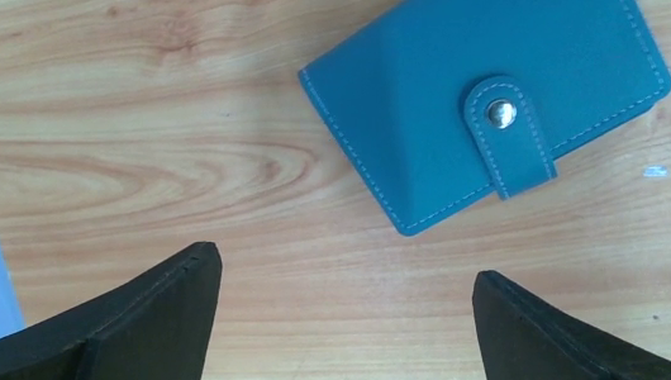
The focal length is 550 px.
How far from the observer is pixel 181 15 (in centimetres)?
21.2

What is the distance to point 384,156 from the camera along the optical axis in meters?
0.19

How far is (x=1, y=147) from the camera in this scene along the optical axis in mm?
241

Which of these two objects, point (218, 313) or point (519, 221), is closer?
point (519, 221)

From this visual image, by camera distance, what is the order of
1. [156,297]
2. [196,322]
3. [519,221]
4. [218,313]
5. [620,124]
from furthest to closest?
[218,313], [519,221], [620,124], [196,322], [156,297]

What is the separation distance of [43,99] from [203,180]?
7.6cm

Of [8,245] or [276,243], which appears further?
[8,245]

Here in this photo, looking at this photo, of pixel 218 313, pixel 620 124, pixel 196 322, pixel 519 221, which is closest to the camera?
pixel 196 322

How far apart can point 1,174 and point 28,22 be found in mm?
70

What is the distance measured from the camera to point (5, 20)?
0.22m

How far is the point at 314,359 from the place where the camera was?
0.25 metres

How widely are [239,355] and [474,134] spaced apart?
15.0 cm

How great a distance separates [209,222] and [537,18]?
150mm

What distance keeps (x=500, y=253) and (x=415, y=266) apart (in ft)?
0.11

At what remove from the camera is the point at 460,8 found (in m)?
0.18

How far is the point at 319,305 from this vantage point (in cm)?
24.0

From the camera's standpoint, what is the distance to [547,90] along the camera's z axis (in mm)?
179

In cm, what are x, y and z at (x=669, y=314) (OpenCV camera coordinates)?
(13.5, 5.0, 21.7)

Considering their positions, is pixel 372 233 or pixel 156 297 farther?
pixel 372 233

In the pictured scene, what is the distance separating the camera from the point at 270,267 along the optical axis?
23.8 centimetres

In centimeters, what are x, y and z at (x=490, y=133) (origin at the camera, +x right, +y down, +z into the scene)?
(5.2, -1.9, 18.2)

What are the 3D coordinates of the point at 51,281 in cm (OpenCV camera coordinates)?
(-13.5, 4.4, 25.9)

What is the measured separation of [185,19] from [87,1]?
1.59 inches
